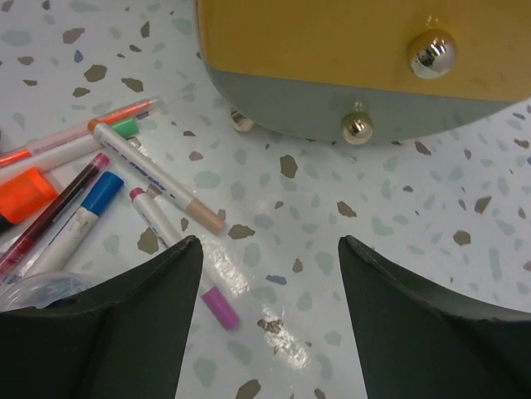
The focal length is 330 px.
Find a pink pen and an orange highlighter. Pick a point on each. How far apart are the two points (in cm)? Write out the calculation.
Pink pen: at (21, 247), depth: about 21.5 cm
Orange highlighter: at (28, 191), depth: about 21.8 cm
Gap across the image: about 3.7 cm
Depth gap = 21.8 - 21.5 = 0.3 cm
Straight-line distance = sqrt(gap across the image^2 + depth gap^2) = sqrt(3.7^2 + 0.3^2) = 3.7 cm
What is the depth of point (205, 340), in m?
0.230
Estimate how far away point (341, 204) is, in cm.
28.2
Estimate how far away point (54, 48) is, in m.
0.265
